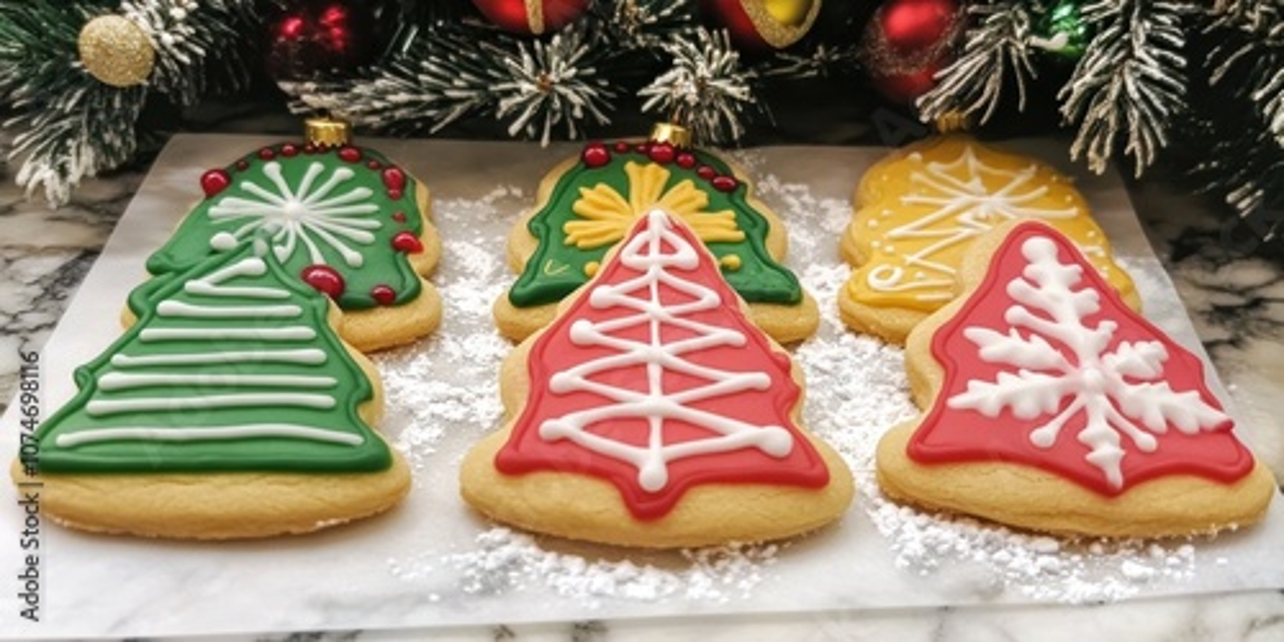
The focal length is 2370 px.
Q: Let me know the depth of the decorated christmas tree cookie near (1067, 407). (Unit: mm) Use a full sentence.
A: Measured from the camera, the decorated christmas tree cookie near (1067, 407) is 507mm away.
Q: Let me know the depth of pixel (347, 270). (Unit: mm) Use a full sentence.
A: Measured from the camera, pixel (347, 270) is 548mm away.
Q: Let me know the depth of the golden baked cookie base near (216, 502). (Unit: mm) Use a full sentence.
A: Measured from the camera, the golden baked cookie base near (216, 502) is 476mm away.
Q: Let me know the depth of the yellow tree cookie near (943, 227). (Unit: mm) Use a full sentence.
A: Measured from the camera, the yellow tree cookie near (943, 227) is 580mm away.
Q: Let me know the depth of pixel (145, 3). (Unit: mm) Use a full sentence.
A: Measured from the camera, pixel (145, 3) is 575mm away.
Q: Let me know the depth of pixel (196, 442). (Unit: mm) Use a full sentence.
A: Measured from the camera, pixel (196, 442) is 485mm away.
